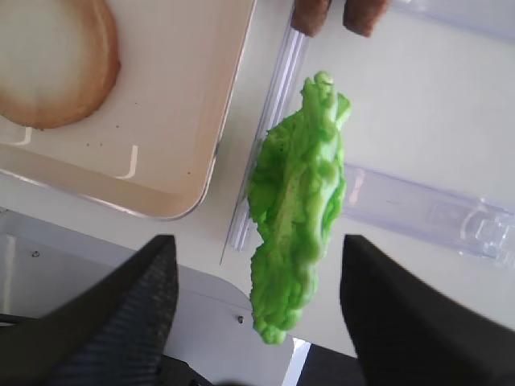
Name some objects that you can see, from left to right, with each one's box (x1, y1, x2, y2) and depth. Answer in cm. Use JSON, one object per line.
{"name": "beige plastic tray", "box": [0, 0, 253, 219], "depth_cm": 25.7}
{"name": "round bread bun", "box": [0, 0, 120, 129], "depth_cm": 23.5}
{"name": "clear plastic holder", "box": [227, 0, 515, 267], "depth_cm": 24.8}

